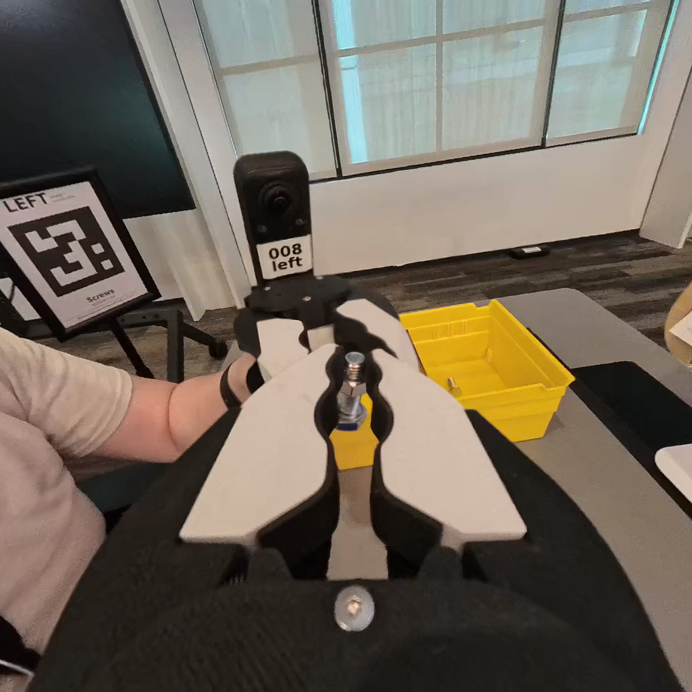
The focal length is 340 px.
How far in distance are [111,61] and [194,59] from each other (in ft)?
5.003

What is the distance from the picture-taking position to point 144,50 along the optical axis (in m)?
1.957

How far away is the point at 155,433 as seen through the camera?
40.5 cm

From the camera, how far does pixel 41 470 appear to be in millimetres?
315

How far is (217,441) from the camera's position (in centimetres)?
8.4

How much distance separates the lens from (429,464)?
76mm

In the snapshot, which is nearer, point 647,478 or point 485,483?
point 485,483

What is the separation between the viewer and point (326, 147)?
260.7cm

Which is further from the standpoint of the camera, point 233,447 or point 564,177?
point 564,177

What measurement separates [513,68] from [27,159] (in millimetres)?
2788

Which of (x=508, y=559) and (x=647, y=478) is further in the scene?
(x=647, y=478)

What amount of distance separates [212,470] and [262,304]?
0.545ft

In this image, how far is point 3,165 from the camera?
1.223 metres

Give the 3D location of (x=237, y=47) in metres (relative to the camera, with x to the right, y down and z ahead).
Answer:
(-0.673, -1.856, 2.329)

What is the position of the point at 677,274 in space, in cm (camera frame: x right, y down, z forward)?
(220.5, -46.0, 223.4)

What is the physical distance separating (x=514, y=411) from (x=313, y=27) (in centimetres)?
281.6

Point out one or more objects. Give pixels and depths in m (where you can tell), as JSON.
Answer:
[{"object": "loose bolt", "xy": [453, 386]}, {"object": "framed marker sign", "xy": [65, 250], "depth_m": 0.781}, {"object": "nut", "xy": [351, 388], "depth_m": 0.135}, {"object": "yellow bin", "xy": [526, 384]}]

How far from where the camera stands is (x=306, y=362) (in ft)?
0.385
